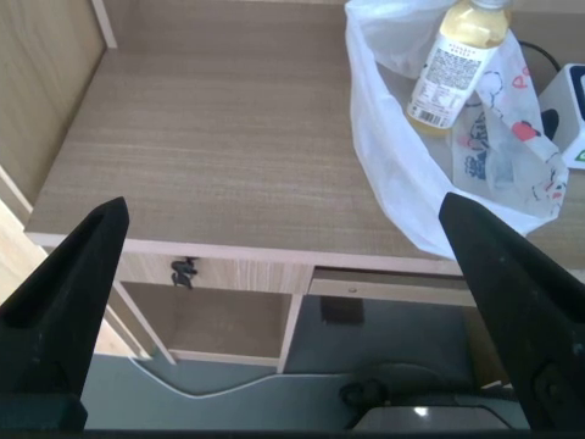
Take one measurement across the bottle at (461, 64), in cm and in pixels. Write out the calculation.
Physical size ~ 5.9 cm
Edge pixels: (431, 49), (481, 74)
Size in pixels = sqrt((481 - 431)**2 + (74 - 49)**2) = 56 px
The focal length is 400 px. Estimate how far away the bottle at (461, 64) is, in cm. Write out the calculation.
Depth = focal length * physical size / size in pixels = 400 * 5.9 / 56 = 42.1 cm
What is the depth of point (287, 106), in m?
0.535
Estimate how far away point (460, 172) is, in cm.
46.8
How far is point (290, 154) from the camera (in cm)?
48.8
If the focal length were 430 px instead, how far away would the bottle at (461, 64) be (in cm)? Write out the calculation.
Depth = focal length * physical size / size in pixels = 430 * 5.9 / 56 = 45.3 cm
